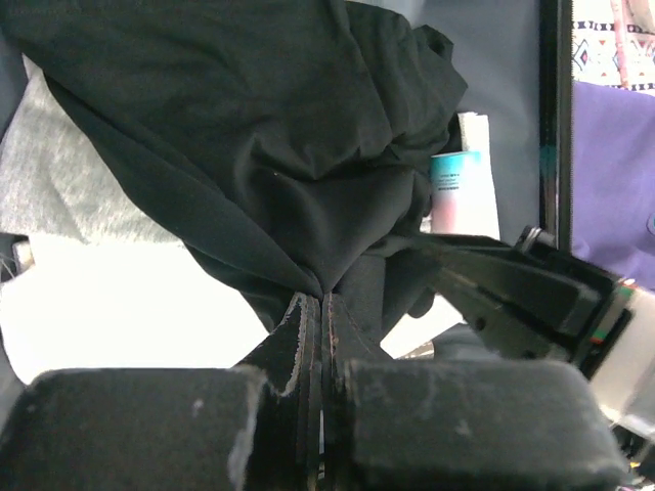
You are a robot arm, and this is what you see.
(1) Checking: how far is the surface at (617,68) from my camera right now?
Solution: 53.7 centimetres
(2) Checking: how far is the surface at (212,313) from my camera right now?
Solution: 27.0 centimetres
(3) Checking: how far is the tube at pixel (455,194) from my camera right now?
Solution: 33.4 centimetres
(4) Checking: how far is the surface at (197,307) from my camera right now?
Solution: 26.6 centimetres
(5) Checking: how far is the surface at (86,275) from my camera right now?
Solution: 24.1 centimetres
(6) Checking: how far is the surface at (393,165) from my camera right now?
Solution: 27.3 centimetres
